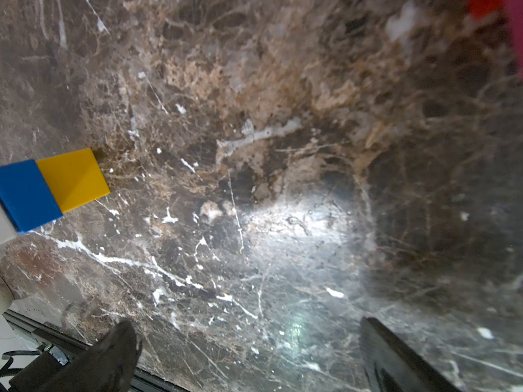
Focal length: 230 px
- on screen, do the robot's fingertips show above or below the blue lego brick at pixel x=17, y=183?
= Below
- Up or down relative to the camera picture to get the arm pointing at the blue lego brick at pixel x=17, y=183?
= up
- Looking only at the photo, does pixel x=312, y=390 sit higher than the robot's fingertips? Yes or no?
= No
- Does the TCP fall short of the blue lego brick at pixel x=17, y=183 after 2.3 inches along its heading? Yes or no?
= No
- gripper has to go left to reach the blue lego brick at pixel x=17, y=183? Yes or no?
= Yes
